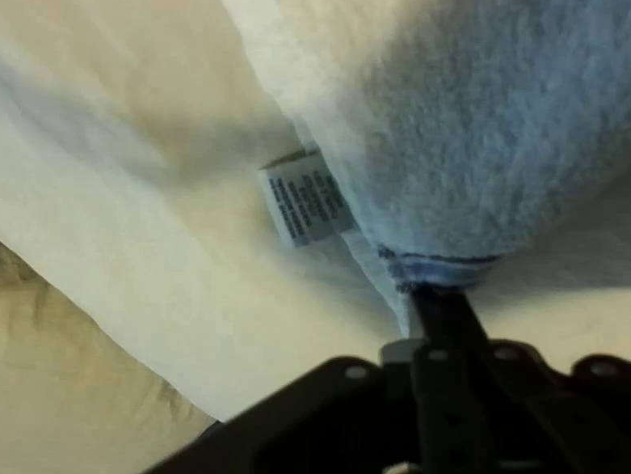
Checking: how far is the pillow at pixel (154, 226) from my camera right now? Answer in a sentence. The distance from the camera to the pillow at pixel (154, 226) is 21.3cm.
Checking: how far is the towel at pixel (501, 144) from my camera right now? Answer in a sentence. The distance from the camera to the towel at pixel (501, 144) is 13.2cm.
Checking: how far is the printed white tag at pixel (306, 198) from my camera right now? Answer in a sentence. The distance from the camera to the printed white tag at pixel (306, 198) is 16.7cm.
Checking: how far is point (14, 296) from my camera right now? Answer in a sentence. The distance from the camera to point (14, 296) is 33.1cm.
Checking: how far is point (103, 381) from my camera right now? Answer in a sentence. The distance from the camera to point (103, 381) is 37.5cm.
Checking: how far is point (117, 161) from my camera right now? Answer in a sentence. The distance from the camera to point (117, 161) is 19.2cm.
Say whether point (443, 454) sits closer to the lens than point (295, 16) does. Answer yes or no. Yes
